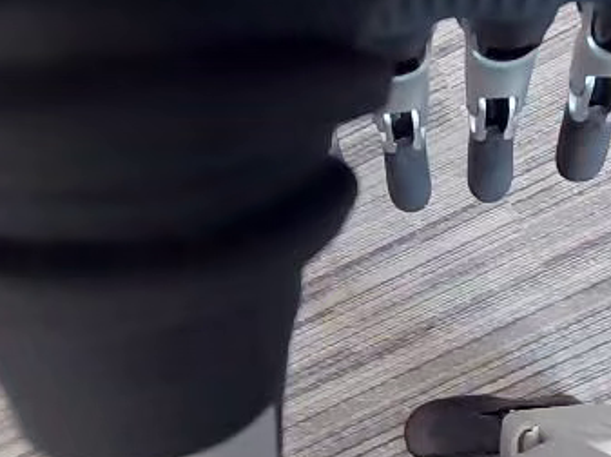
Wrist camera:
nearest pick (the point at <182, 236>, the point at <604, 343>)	The point at <182, 236>.
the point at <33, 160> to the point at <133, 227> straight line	0.012 metres.
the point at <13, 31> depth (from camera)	0.057 metres.
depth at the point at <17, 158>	0.062 metres.
